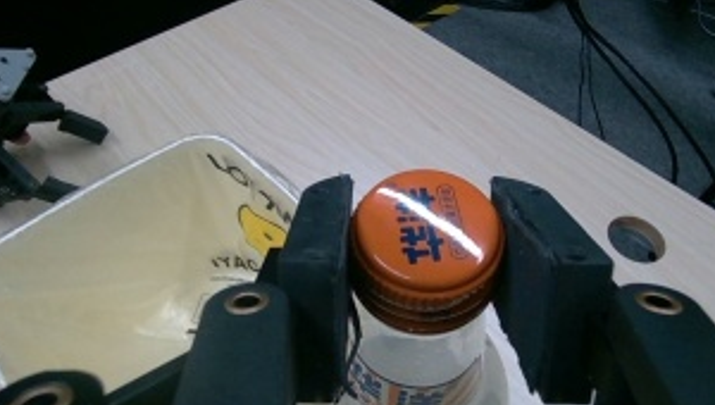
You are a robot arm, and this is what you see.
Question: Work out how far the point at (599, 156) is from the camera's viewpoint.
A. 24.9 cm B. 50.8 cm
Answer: B. 50.8 cm

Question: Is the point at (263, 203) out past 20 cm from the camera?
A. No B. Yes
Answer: B. Yes

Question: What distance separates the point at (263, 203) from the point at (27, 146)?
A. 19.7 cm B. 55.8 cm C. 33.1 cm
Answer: C. 33.1 cm

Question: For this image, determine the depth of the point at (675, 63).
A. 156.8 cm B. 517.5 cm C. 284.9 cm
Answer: A. 156.8 cm

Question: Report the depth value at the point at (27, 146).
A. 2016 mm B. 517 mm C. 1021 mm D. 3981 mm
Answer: B. 517 mm

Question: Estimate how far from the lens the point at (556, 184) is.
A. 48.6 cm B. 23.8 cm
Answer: A. 48.6 cm

